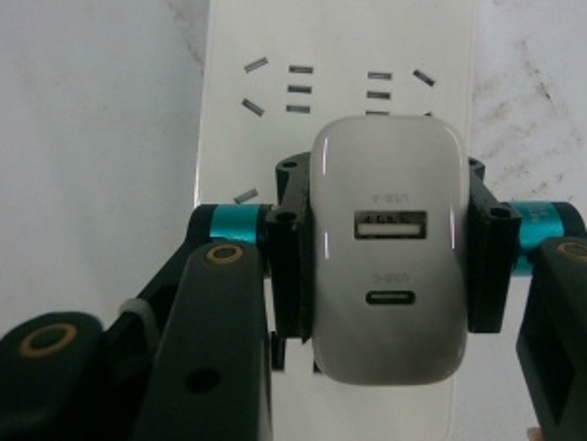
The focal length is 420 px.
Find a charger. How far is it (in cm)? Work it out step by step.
Location: (389, 160)
Opposite edges: (389, 116), (389, 384)
Span in pixels = 384 - 116 = 268 px
Real span ≈ 6.1 cm
Depth = focal length * real span / span in pixels = 420 * 6.1 / 268 = 9.6 cm
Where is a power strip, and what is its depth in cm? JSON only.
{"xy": [331, 49], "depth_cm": 13.3}
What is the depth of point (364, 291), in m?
0.093
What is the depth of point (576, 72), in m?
0.167
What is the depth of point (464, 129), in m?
0.135
